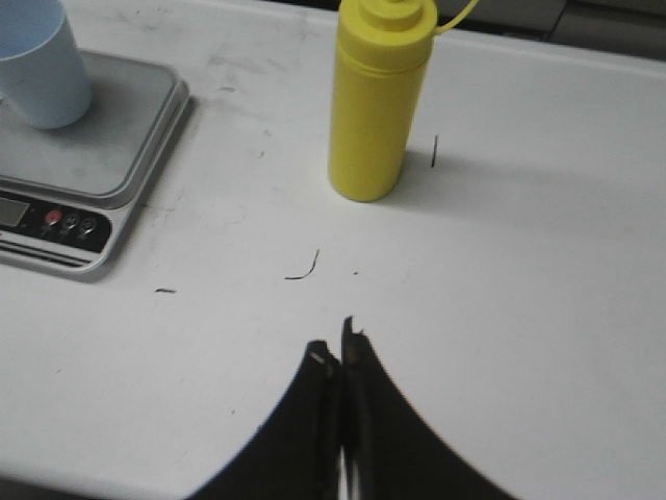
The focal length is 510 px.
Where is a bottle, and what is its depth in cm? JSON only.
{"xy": [385, 35], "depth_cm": 29.9}
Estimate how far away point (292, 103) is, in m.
0.498
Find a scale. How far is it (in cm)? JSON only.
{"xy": [75, 181], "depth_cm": 40.0}
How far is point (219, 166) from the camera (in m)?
0.458
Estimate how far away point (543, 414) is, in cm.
36.0
